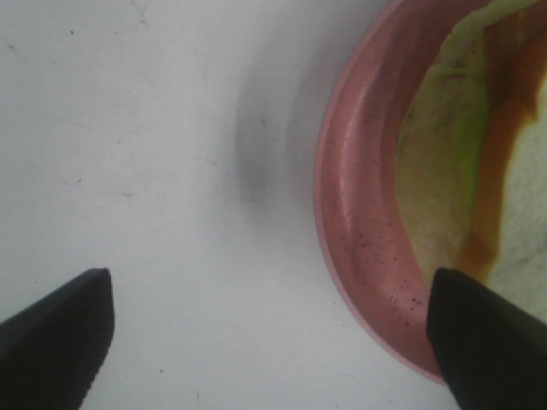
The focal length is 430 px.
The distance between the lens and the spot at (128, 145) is 198 millimetres.
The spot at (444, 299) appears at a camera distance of 112 millimetres.
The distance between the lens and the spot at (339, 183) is 198 millimetres.
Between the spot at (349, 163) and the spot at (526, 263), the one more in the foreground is the spot at (526, 263).
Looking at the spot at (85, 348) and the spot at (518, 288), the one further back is the spot at (518, 288).
